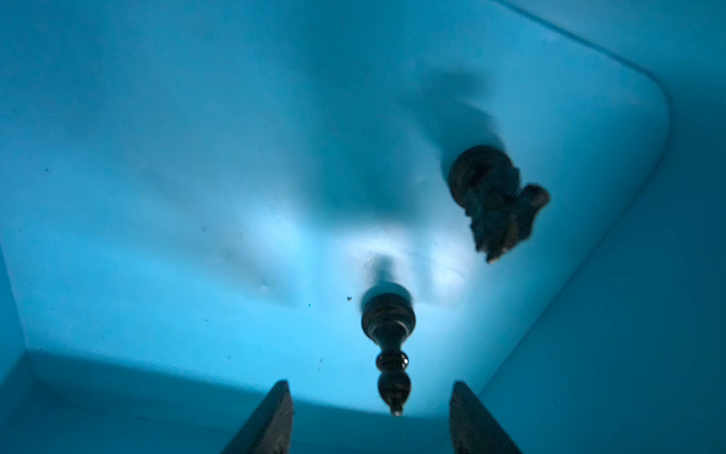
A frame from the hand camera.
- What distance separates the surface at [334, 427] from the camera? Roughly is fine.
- The surface at [334, 427] sits about 15 cm away.
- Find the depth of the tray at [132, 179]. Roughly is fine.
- Somewhere near 9 cm.
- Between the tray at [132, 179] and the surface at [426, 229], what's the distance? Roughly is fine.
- About 9 cm.
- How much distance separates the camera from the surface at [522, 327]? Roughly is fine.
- 12 cm from the camera.
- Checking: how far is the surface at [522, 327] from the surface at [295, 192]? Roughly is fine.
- ~10 cm
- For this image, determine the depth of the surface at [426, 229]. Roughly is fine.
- The surface at [426, 229] sits about 10 cm away.
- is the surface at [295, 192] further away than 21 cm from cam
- nope
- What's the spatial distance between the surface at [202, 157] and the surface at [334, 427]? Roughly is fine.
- About 13 cm apart.
